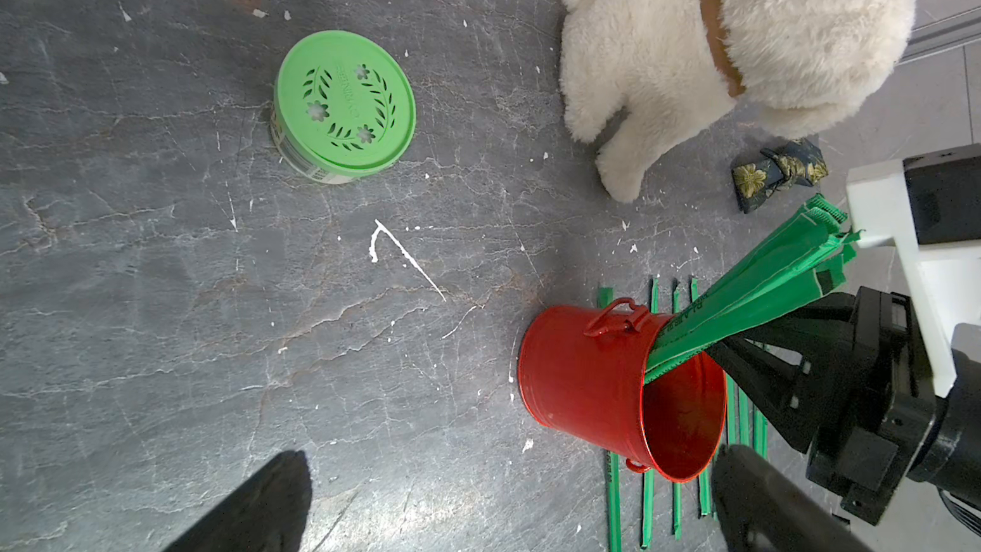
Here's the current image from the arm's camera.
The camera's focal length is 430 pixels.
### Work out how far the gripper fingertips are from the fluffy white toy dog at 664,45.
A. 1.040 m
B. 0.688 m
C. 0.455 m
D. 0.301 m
D

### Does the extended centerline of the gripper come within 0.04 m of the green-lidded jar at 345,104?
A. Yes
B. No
B

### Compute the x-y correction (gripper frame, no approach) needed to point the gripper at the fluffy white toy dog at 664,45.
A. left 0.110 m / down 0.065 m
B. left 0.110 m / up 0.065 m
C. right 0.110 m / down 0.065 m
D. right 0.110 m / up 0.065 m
D

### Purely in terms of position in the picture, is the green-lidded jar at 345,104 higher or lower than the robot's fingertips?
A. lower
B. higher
B

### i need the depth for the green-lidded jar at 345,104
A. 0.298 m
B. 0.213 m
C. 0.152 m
B

